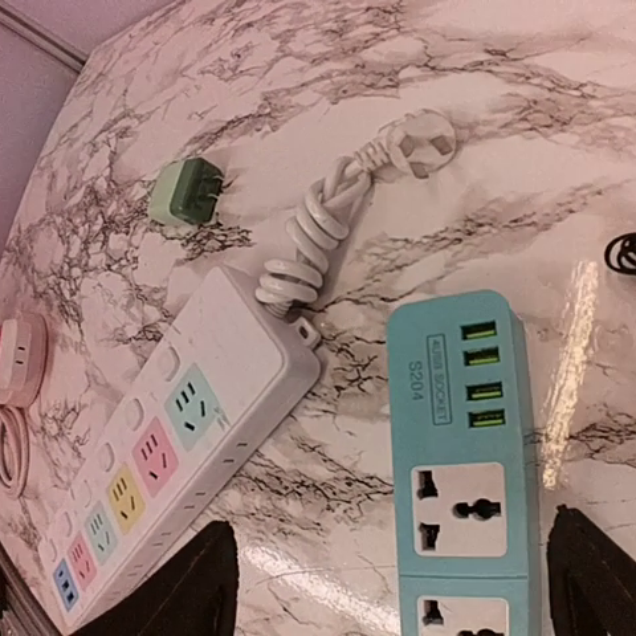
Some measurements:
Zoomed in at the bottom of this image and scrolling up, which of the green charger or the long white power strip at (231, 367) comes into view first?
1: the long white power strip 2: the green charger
1
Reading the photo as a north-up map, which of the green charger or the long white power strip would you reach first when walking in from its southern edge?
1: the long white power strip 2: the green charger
1
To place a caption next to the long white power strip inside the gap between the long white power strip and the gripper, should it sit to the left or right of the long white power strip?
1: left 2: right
2
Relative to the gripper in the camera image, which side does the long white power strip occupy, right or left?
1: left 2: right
1
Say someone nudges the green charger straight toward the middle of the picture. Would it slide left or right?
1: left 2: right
2
